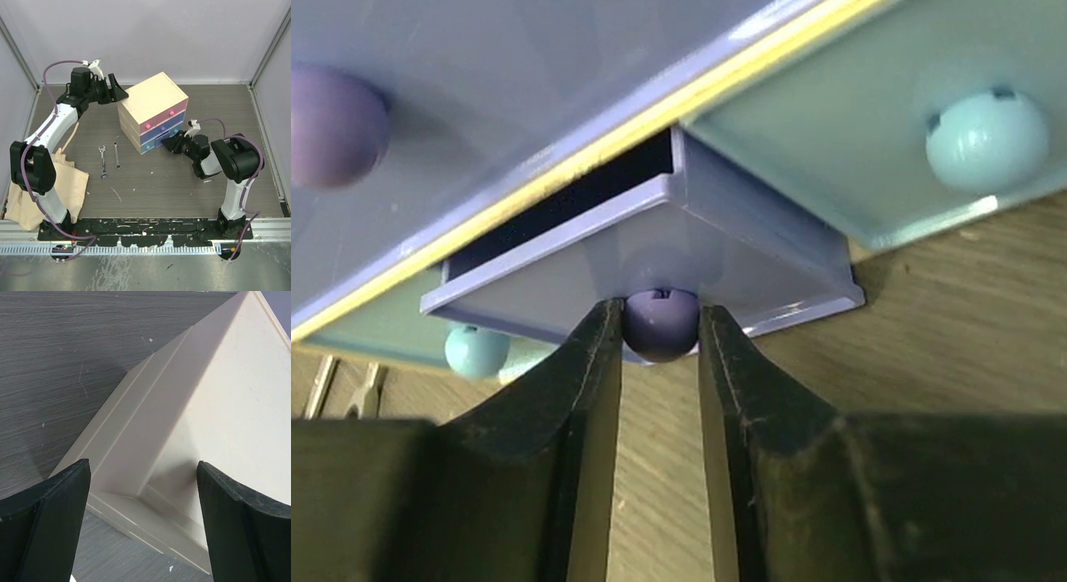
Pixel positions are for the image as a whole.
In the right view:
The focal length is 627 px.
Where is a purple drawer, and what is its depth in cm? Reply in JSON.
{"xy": [646, 260], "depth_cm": 12.9}
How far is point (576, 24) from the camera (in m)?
0.089
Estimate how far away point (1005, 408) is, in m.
0.129
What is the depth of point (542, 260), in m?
0.126
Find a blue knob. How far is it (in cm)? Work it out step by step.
Pixel: (985, 137)
Edges: (969, 96), (1005, 188)
Span in pixels = sqrt((1005 - 969)^2 + (188 - 96)^2) = 99 px
Actual span: about 1.7 cm
Depth = focal length * actual span / span in pixels = 627 * 1.7 / 99 = 10.8 cm
